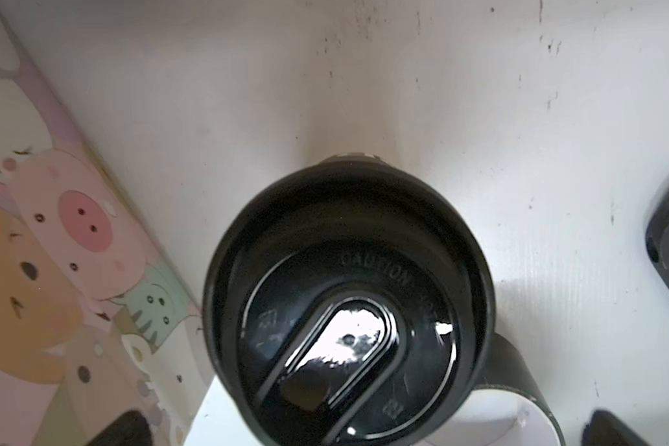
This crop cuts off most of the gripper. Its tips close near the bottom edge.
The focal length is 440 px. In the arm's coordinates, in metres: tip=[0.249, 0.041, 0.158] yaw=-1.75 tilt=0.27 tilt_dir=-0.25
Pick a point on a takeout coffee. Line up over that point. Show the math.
Takeout coffee: pixel (346, 322)
Where the gripper would land: (359, 368)
Gap right in the picture ≈ -0.003 m
Gap up in the picture ≈ 0.013 m
Picture right, in the arm's axes = (cos(yaw), sin(yaw)) = (cos(-1.75), sin(-1.75)) = (-0.178, -0.984)
Picture up, in the arm's axes = (-sin(yaw), cos(yaw)) = (0.984, -0.178)
Move = gap right × picture right + gap up × picture up = -0.003 × (-0.178, -0.984) + 0.013 × (0.984, -0.178) = (0.013, 0.001) m
Target = tip + move = (0.249, 0.041) + (0.013, 0.001) = (0.262, 0.042) m
Length of the move = √(0.013² + 0.001²) = 0.013 m
Lined up before moving (within 0.02 m)? 0.013 < 0.02, so yes
